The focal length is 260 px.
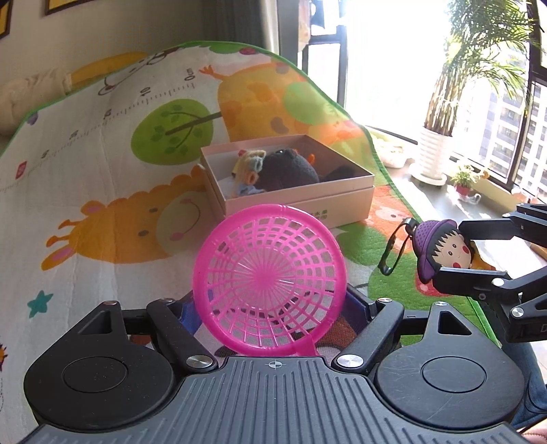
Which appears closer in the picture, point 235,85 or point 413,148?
point 235,85

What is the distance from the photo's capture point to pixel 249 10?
640mm

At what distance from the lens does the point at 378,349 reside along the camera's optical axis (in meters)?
0.06

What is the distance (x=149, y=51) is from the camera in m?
0.90

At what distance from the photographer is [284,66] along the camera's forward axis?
0.51 m

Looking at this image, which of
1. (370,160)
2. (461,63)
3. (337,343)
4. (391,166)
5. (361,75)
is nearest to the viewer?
(337,343)

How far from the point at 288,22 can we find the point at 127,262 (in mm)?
1177

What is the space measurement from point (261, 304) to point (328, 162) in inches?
12.83

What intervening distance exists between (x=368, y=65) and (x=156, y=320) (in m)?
3.00

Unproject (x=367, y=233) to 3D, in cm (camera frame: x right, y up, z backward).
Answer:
(12.4, -1.1, -32.7)

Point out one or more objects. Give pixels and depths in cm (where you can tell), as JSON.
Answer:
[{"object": "pink plastic sieve", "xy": [270, 273], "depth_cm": 13.0}, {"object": "colourful play mat", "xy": [103, 170], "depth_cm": 40.9}, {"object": "potted plant", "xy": [434, 150], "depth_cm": 155.5}, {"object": "tag", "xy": [444, 249], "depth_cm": 16.4}, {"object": "open pink box", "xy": [297, 201]}]

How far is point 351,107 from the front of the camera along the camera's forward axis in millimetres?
2694

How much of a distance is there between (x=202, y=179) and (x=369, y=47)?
271.1cm

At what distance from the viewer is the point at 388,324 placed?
3.10 inches

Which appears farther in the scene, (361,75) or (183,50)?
(361,75)

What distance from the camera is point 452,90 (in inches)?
51.94

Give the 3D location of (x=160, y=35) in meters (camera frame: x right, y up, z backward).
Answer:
(-0.546, 0.909, -0.881)

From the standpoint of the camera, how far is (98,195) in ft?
1.32
